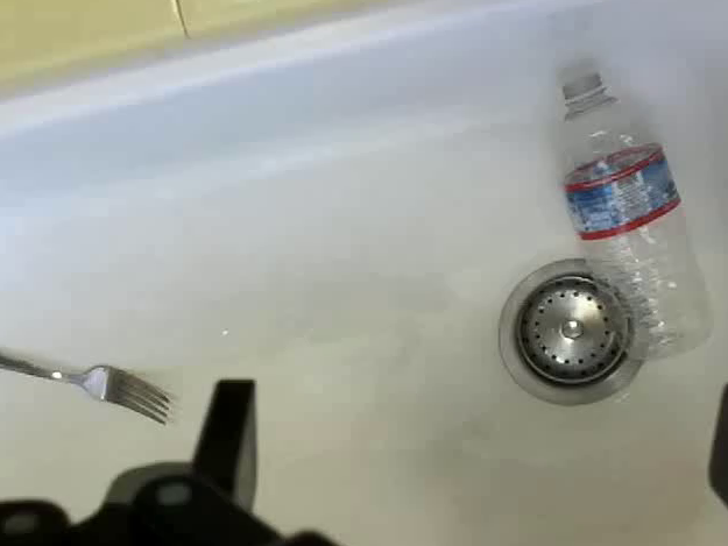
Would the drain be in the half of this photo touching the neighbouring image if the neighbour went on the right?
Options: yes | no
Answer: yes
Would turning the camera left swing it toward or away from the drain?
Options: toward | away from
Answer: away from
